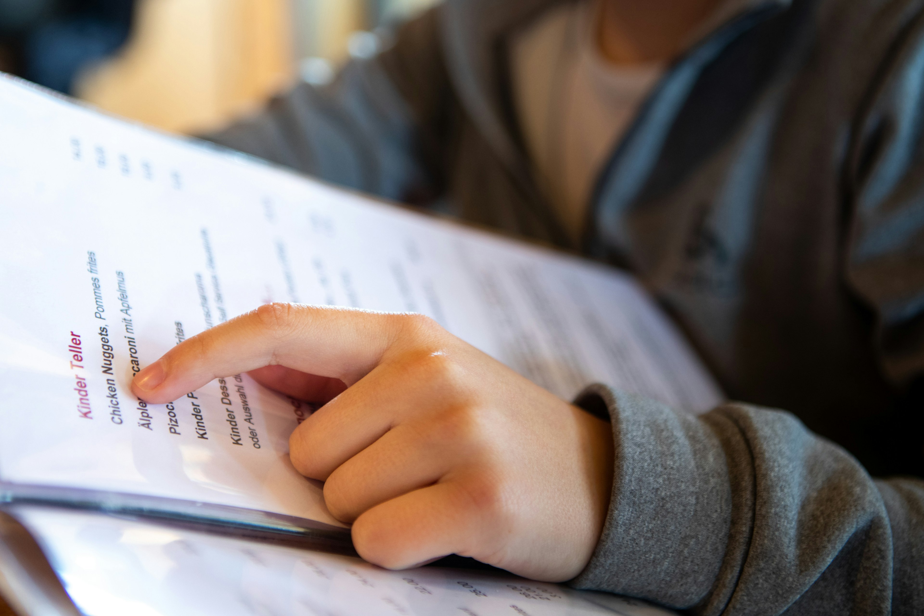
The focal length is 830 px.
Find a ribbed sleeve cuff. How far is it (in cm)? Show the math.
Position in the image: (659, 503)
Edges: (650, 399), (666, 605)
Span in pixels = sqrt((666 - 650)**2 + (605 - 399)**2) = 207 px
Real span ~ 6.3 cm
Depth = focal length * real span / span in pixels = 830 * 6.3 / 207 = 25.3 cm
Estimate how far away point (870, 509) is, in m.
0.26
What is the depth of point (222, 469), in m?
0.23
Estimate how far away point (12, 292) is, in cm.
23.2
